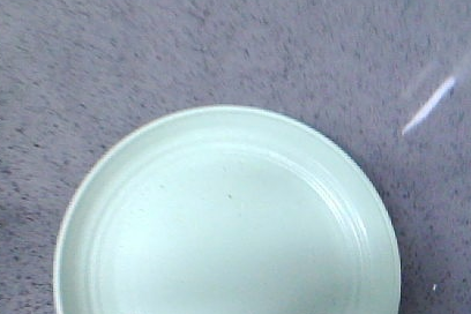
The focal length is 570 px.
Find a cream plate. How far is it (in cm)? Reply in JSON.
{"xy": [226, 225], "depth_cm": 35.3}
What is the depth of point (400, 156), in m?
0.38
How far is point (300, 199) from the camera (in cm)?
35.3
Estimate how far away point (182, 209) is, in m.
0.35
